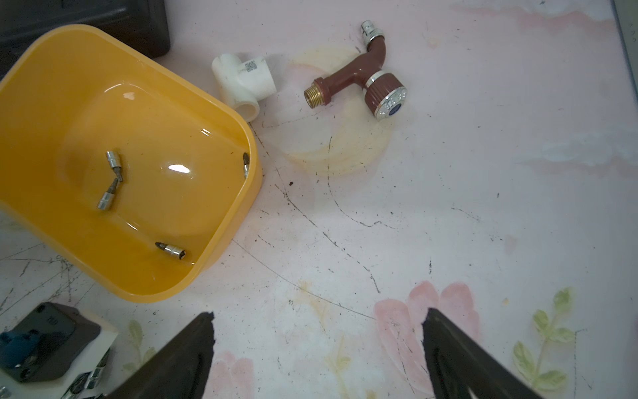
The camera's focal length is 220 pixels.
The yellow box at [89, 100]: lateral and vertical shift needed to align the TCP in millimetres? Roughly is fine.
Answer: left: 262, up: 64
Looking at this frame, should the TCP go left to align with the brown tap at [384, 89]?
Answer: No
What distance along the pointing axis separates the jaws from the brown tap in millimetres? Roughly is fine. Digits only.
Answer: 181
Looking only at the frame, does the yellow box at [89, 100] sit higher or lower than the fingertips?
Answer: Higher
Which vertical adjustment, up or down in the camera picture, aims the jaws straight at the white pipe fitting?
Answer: up
